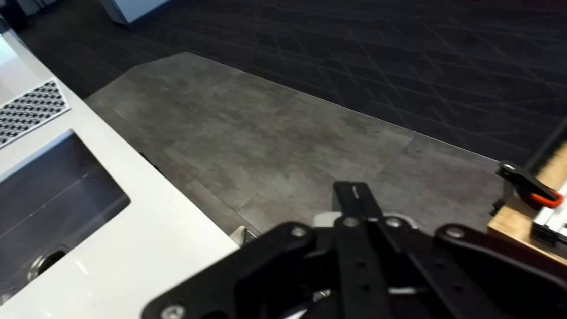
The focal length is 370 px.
What's the depth to point (142,189) (m)?
Answer: About 0.83 m.
Distance of point (25,223) relative to the sink at (39,217) (m)?
Answer: About 0.05 m.
